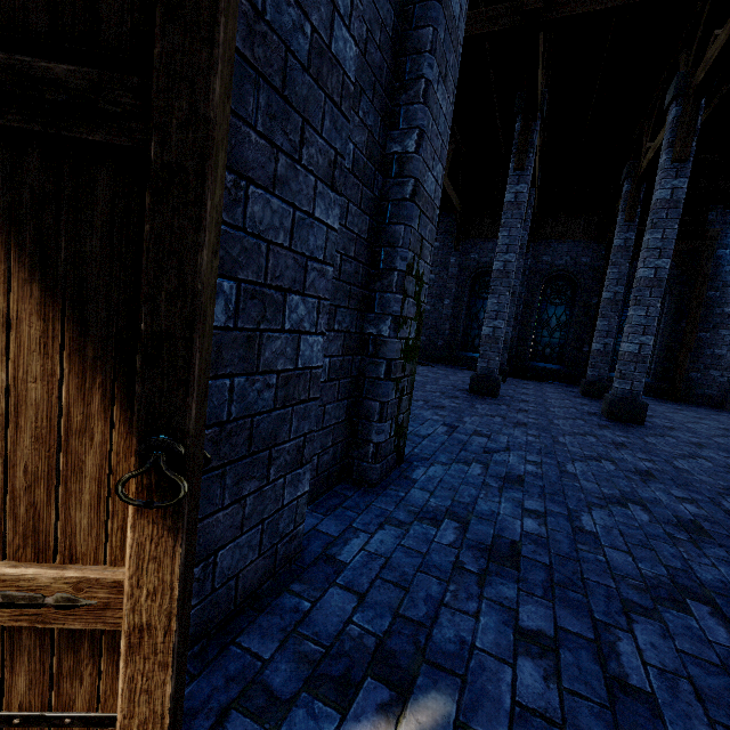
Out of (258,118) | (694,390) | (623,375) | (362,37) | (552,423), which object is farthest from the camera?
(694,390)

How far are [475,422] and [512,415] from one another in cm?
144

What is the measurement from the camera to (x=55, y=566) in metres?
0.91

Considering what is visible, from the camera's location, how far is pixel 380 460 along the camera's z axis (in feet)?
10.7

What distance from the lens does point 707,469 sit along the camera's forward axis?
5188 millimetres

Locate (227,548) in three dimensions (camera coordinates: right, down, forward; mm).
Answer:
(-597, 795, 1586)

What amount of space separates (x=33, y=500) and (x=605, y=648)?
2.44m

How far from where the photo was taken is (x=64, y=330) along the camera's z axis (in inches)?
34.1

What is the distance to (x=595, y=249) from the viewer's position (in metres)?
14.7

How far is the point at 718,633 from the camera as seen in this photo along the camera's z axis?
200 centimetres

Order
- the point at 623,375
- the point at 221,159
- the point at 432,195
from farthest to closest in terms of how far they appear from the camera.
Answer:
1. the point at 623,375
2. the point at 432,195
3. the point at 221,159

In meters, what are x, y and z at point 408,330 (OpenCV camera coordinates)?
(0.41, -0.32, 3.40)

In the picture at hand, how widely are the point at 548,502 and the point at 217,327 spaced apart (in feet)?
11.1

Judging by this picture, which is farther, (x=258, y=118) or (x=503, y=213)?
(x=503, y=213)

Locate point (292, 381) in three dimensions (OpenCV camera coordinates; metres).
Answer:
(-0.36, 0.08, 1.83)

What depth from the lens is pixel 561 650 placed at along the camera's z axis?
1756mm

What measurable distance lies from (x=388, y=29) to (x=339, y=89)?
152 centimetres

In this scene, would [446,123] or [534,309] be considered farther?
[534,309]

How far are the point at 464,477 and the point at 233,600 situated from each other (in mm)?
2652

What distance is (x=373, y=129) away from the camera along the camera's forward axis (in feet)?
9.09

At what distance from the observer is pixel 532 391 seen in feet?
37.2

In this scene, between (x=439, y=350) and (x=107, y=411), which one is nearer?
(x=107, y=411)

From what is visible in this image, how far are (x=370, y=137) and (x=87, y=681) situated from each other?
10.5 ft
